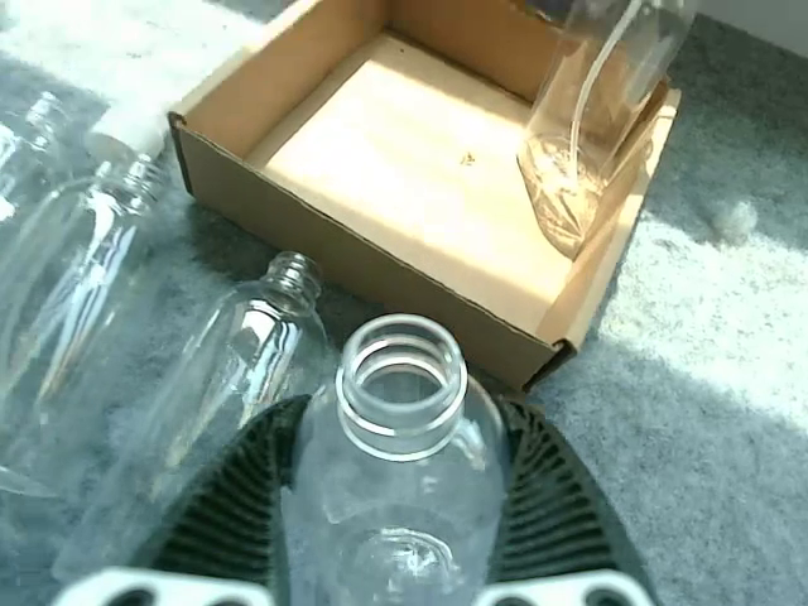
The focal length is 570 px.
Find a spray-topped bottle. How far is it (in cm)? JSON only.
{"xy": [619, 44], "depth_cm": 21.5}
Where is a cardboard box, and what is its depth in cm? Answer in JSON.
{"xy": [355, 138], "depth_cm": 25.5}
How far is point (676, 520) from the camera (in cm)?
20.0
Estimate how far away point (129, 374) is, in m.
0.19
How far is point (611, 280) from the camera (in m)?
0.25
